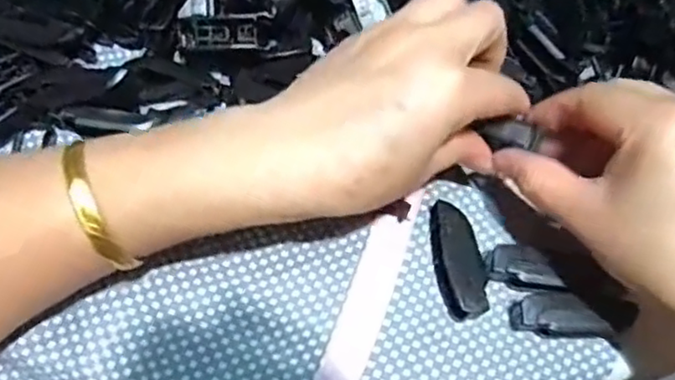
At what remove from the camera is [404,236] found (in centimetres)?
31.3

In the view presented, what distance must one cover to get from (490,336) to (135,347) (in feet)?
0.519

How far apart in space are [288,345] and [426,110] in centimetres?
12.2

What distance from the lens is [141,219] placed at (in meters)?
0.239

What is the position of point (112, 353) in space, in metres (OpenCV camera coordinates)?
(-0.097, 0.071, 0.281)

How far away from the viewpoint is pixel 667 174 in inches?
9.26

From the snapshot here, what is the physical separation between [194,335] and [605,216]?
0.178 meters

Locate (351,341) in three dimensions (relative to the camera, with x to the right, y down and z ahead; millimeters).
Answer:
(6, 67, 289)

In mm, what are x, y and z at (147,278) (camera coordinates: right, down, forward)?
(-87, 40, 295)

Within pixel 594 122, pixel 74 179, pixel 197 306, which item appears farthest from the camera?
pixel 197 306

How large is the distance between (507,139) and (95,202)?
178mm

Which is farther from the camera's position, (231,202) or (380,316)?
(380,316)

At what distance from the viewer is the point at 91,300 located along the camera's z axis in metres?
0.289

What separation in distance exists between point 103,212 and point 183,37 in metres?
0.130

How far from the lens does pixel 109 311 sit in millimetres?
288

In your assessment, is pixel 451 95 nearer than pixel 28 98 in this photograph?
Yes

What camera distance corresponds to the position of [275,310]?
11.54 inches

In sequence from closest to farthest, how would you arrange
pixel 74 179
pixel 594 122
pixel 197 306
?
pixel 74 179, pixel 594 122, pixel 197 306

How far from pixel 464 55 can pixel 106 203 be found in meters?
0.149

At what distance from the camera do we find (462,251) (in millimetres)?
295

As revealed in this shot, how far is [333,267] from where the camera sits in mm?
303

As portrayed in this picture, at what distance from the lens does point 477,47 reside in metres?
0.261

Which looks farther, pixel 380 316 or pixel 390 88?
pixel 380 316
